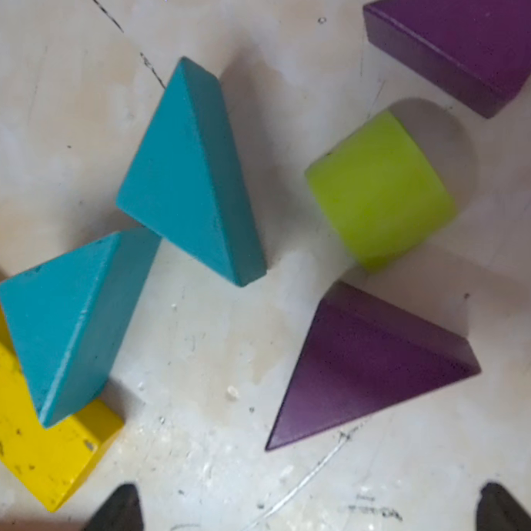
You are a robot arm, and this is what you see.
1. To tow the purple triangle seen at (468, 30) over to the lime-green block seen at (375, 184), which way should the robot drag it, left or right?
Left
2. If you number the objects in this photo along a horizontal line so that the lime-green block seen at (375, 184) gets a larger number than the purple triangle, do you start counting from the right or left?
Right
3. Sweeping upward from the bottom border of the picture, would the lime-green block seen at (375, 184) be reached before the purple triangle?
Yes
